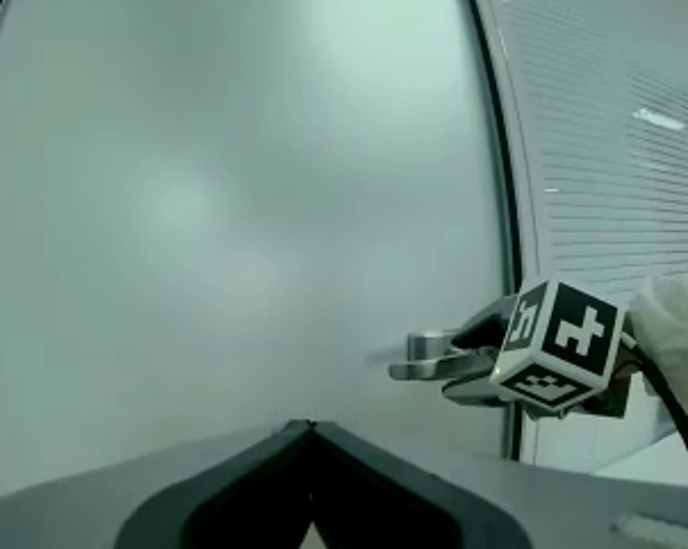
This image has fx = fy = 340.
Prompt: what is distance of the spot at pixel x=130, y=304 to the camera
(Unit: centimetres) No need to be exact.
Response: 39 cm

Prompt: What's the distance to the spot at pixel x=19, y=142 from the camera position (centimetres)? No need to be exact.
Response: 35 cm

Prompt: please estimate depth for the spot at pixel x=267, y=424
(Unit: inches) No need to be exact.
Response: 17 in

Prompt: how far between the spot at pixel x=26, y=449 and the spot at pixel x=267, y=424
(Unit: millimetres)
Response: 364 mm

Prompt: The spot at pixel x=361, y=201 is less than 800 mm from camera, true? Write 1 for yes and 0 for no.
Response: 1

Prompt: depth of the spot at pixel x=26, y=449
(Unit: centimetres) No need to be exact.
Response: 34 cm

